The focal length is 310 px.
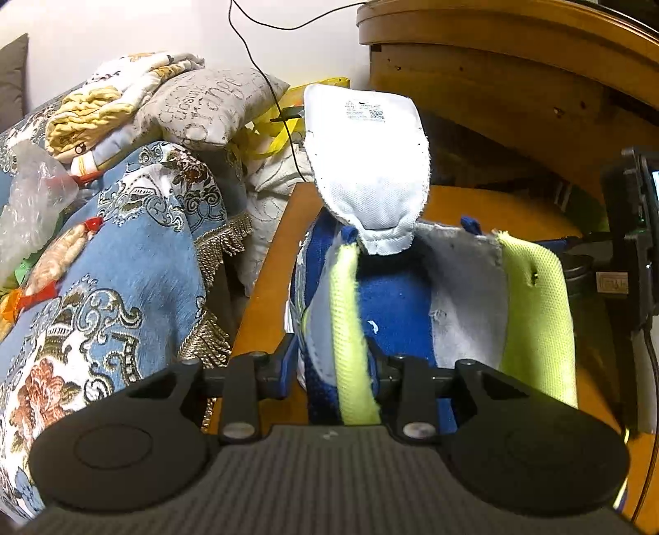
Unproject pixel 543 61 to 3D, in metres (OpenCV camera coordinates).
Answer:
(0.220, -0.215, 0.204)

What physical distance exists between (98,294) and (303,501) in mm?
207

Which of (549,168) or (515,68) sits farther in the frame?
(549,168)

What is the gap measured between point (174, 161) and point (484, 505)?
0.397 m

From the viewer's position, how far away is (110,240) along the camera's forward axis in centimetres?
22.1

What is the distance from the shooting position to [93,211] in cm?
26.8

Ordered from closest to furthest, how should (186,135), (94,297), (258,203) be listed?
(94,297) < (186,135) < (258,203)

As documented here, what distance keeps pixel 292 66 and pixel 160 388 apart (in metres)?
0.956

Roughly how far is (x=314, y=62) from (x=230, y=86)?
0.484 metres

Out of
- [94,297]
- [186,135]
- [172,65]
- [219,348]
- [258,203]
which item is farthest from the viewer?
[258,203]

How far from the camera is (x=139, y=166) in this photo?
34.1 centimetres

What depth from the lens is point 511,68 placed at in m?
0.303

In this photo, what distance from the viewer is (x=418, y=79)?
1.772 ft

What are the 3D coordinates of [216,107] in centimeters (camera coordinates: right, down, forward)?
(-17.4, -24.4, 39.9)

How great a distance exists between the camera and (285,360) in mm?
110

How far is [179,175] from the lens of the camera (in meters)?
0.337

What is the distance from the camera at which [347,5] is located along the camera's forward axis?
0.647m

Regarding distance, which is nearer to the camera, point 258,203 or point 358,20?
point 358,20

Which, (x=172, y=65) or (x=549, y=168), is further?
(x=172, y=65)

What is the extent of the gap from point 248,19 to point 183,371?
3.141 feet

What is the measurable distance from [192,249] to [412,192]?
0.714ft

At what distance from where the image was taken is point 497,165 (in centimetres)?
69.4

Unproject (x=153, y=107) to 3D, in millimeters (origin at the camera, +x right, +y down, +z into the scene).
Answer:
(-270, -243, 361)
